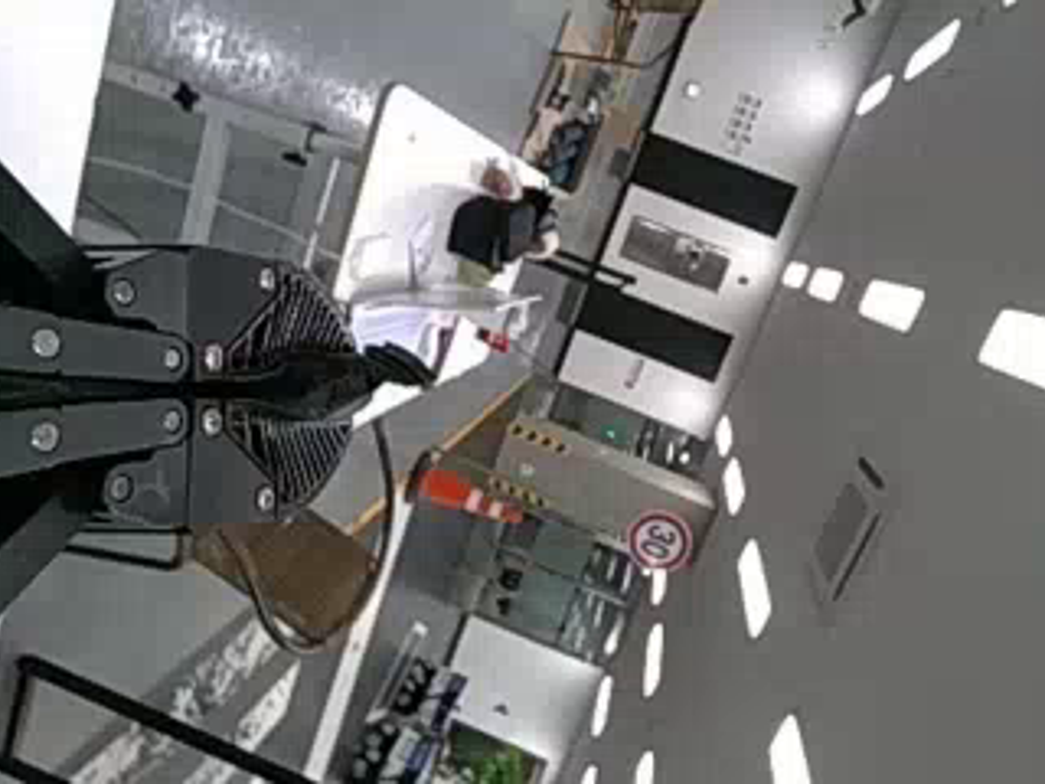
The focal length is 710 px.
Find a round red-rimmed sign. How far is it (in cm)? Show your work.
Location: (658, 534)
Edge pixels: (628, 542), (690, 542)
Size in the image = 690 - 628 = 62 px
Real size ≈ 45.8 cm
Distance = focal length * real size / size in the image = 710 * 45.8 / 62 = 524.5 cm
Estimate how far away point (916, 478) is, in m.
3.542
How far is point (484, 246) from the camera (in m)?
1.471
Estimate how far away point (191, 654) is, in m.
2.806
